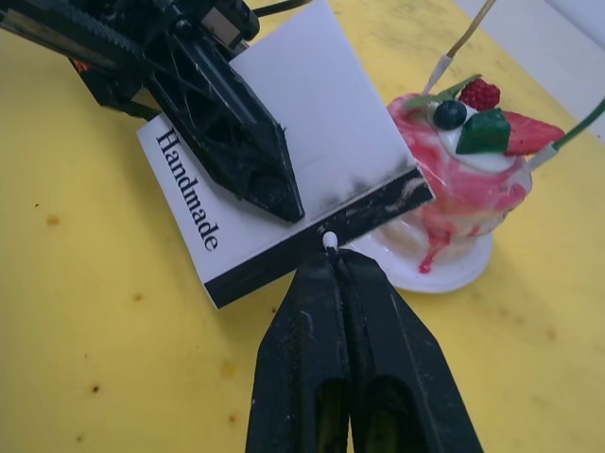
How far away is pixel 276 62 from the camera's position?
0.124 m

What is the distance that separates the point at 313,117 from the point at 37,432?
0.484ft

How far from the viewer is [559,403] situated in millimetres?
196

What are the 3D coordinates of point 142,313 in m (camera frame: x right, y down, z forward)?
(-0.070, 0.039, 0.161)

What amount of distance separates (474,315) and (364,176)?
142mm

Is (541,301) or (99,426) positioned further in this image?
(541,301)

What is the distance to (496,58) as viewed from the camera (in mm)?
406

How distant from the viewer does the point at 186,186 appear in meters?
0.137

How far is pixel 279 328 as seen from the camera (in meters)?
0.069

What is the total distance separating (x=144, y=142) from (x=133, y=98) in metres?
0.017

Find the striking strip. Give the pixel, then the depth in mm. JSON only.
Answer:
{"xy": [321, 227], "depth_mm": 120}

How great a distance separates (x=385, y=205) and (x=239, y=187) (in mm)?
47

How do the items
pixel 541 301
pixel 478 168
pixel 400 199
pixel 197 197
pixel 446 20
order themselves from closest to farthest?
pixel 400 199, pixel 197 197, pixel 478 168, pixel 541 301, pixel 446 20

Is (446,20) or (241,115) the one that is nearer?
(241,115)

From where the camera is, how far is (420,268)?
20.2 cm

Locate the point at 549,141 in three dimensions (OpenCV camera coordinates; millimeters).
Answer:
(117, -40, 172)

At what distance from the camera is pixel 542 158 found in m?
0.160

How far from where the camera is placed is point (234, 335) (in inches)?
6.58
